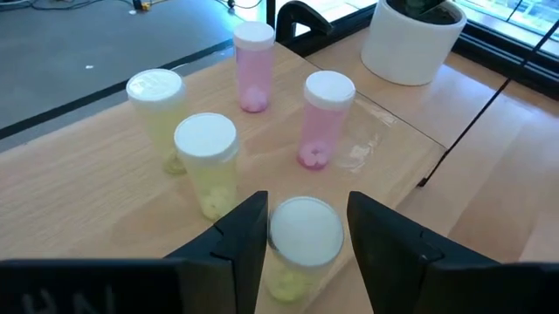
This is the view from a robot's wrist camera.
Estimate the actual length of the bottle at x=253, y=33.
A) 0.044 meters
B) 0.064 meters
-> B
Can you estimate how wide the white cap at x=328, y=86 actually is?
A) 0.162 meters
B) 0.089 meters
C) 0.049 meters
D) 0.027 meters
-> D
Is the bottle at x=253, y=33's width bigger than 0.04 meters?
A) No
B) Yes
-> A
